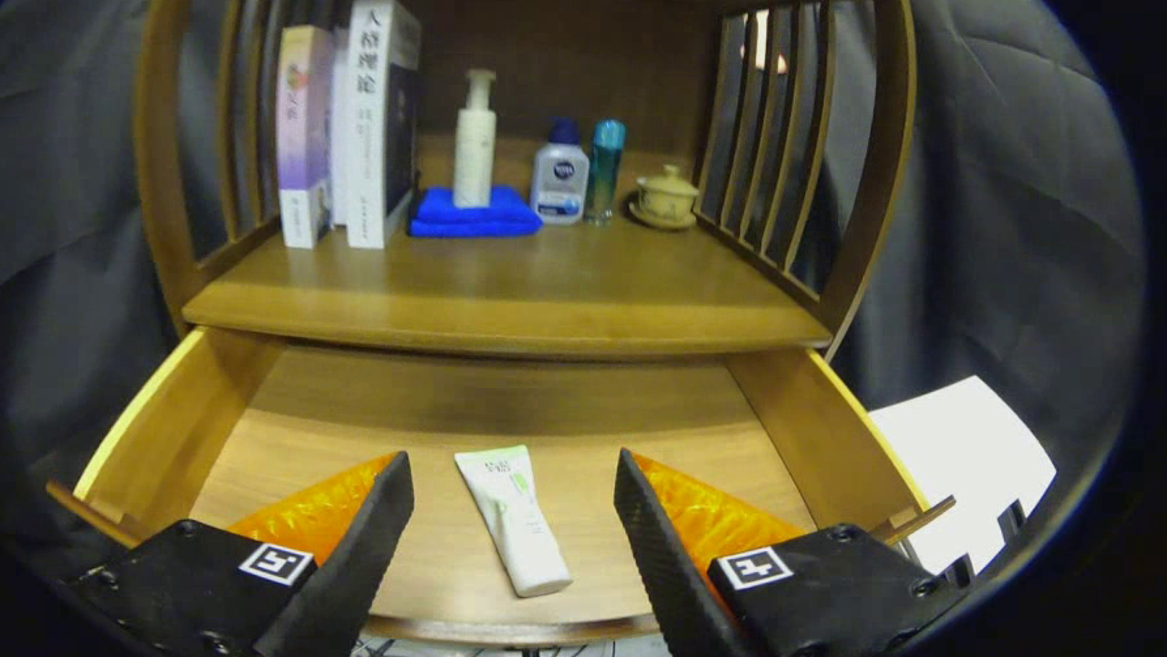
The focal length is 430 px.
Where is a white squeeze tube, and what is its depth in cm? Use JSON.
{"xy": [496, 470], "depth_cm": 27.7}
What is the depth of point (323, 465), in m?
0.27
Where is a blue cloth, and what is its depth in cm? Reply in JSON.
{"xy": [508, 218], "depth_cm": 43.1}
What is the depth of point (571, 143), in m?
0.44
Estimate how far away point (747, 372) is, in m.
0.38
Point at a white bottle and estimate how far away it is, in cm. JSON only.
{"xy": [473, 137], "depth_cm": 43.0}
